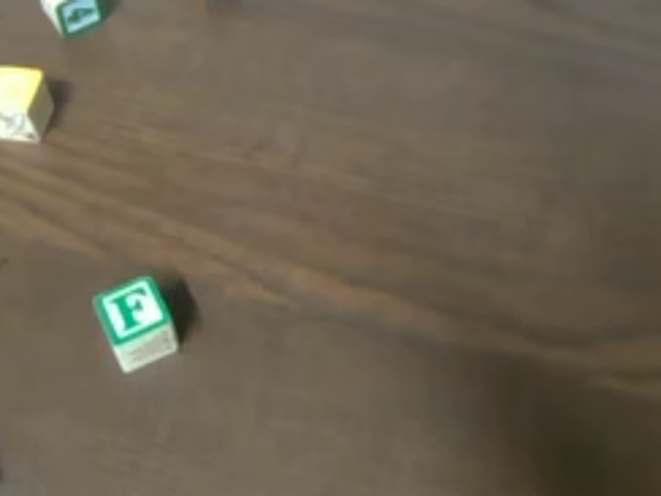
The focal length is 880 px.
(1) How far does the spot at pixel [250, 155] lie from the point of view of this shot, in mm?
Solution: about 493 millimeters
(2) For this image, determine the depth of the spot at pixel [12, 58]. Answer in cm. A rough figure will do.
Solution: about 53 centimeters
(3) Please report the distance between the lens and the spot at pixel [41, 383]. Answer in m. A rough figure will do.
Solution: about 0.42 meters
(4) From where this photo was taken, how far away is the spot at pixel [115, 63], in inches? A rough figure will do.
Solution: about 21 inches
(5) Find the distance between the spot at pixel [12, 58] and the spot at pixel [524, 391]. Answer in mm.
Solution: about 359 millimeters
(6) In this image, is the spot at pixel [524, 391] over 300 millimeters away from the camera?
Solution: yes
